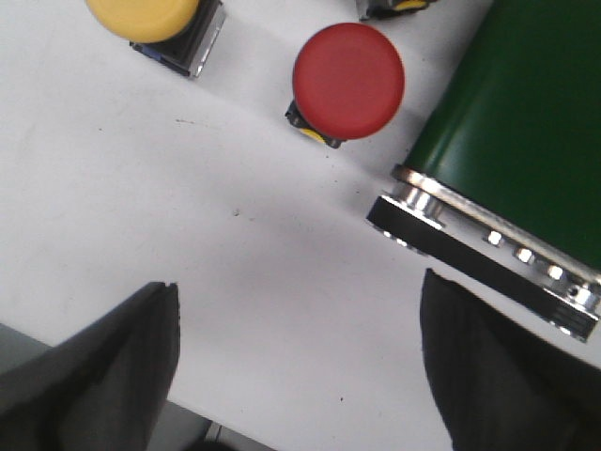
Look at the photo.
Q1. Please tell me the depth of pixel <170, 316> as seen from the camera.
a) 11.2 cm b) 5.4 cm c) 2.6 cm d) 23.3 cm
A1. a

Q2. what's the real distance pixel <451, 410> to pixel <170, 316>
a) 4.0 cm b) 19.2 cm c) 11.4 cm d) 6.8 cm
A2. d

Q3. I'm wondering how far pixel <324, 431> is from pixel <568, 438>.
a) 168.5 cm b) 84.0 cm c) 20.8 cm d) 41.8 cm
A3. c

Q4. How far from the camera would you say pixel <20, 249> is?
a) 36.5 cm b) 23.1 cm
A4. b

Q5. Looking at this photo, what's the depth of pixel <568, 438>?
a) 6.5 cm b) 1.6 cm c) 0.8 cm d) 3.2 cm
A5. a

